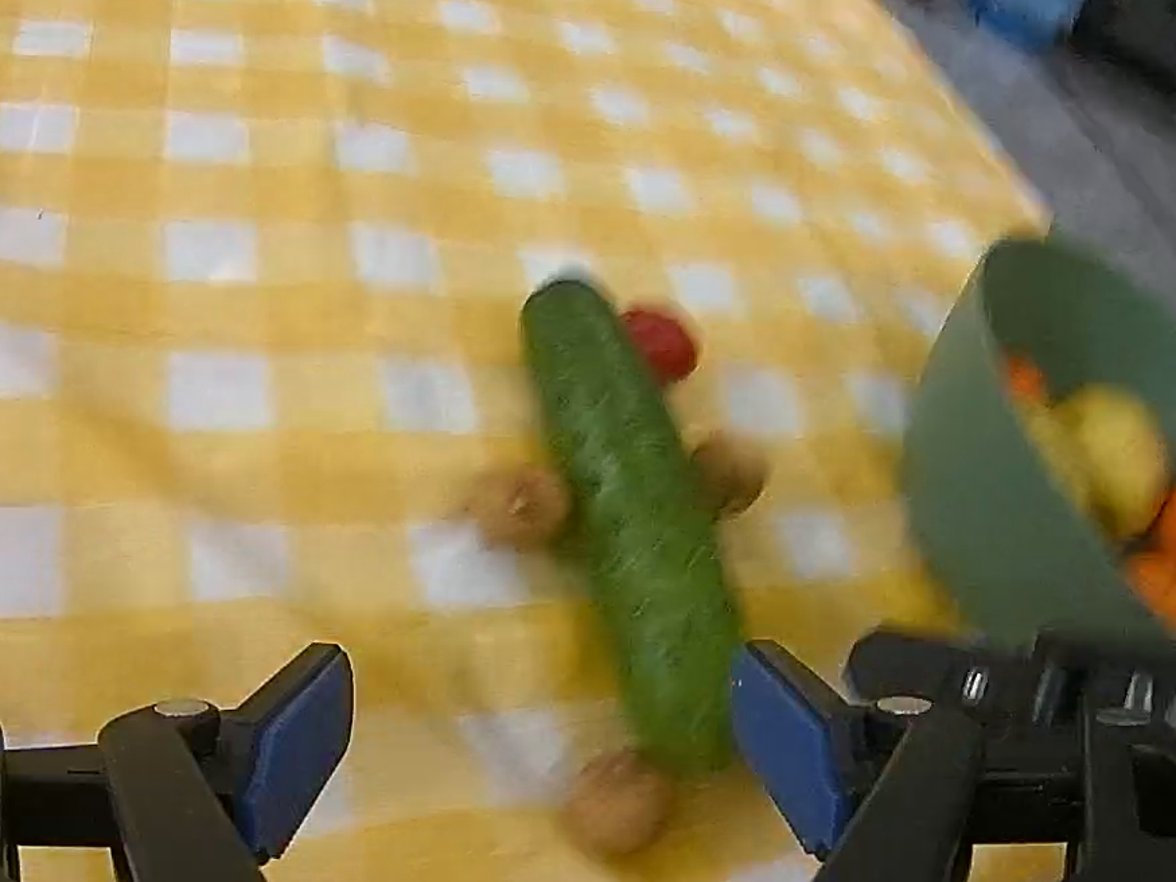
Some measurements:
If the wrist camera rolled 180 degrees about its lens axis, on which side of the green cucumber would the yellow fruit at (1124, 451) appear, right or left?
left
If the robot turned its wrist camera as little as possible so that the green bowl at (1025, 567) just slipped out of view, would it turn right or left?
left
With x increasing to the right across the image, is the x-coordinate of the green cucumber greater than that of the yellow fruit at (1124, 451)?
no
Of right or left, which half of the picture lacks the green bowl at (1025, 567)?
left
